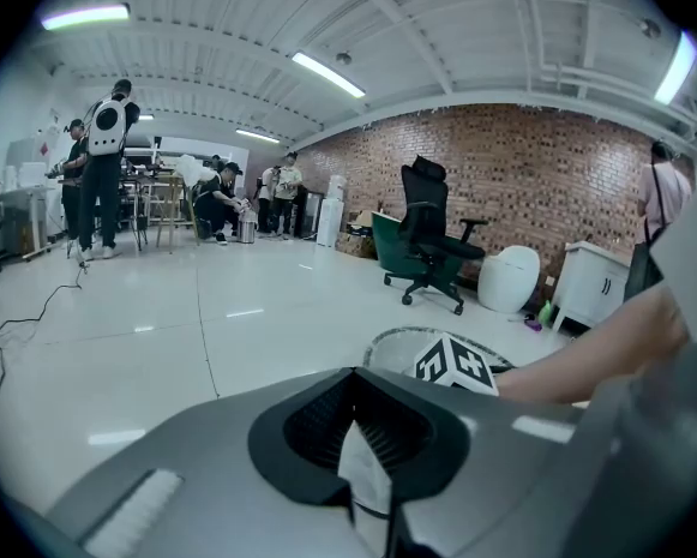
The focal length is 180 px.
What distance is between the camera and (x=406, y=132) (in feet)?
7.570

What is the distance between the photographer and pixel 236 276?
1.101 m

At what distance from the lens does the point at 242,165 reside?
4.555m

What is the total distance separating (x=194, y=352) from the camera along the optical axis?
1.429 feet

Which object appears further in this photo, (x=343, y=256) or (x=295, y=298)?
(x=343, y=256)

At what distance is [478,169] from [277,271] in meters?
2.486

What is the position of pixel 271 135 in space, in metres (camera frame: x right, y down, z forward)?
(-2.258, -4.206, 4.289)

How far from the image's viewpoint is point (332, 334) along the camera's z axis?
26.96 inches

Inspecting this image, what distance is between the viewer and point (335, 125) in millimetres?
3419

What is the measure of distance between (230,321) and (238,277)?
0.544 meters

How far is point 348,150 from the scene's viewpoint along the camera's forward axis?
3178 millimetres

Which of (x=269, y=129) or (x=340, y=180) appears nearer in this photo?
(x=340, y=180)

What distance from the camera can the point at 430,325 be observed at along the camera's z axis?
0.875 meters

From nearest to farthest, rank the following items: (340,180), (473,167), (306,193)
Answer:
1. (473,167)
2. (340,180)
3. (306,193)

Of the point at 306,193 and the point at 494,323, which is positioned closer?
the point at 494,323

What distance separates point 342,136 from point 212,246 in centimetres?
331.5

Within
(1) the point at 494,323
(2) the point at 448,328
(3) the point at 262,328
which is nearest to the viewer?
(3) the point at 262,328

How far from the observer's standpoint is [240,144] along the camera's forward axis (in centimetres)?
421.1

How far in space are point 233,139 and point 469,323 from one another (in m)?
6.539

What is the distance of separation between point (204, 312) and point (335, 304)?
0.620m

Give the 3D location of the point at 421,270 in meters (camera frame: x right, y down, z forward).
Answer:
(0.768, -0.091, 1.820)

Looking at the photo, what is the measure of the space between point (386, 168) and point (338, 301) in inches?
101.84

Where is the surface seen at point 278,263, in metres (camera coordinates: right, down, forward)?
(-0.626, -0.142, 1.579)
